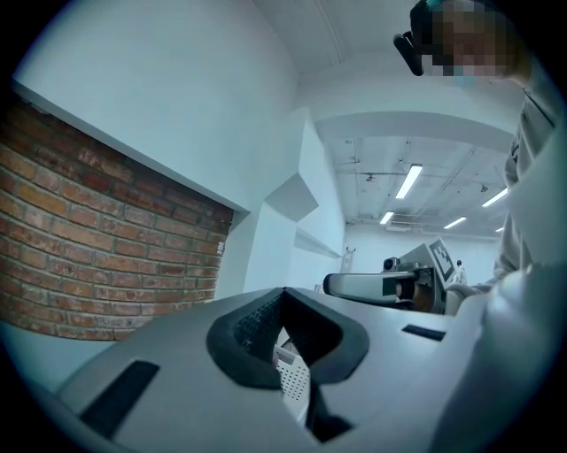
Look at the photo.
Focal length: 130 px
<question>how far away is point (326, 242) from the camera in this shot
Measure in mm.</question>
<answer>It's 2101 millimetres away.</answer>
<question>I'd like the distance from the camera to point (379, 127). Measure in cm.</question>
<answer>Maybe 66 centimetres.</answer>
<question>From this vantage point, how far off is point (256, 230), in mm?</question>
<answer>Approximately 611 millimetres.</answer>
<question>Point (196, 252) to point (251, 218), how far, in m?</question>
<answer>I'd say 0.30 metres.</answer>
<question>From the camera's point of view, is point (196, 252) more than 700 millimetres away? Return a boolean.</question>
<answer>False</answer>
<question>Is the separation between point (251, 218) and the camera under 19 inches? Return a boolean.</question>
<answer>False</answer>
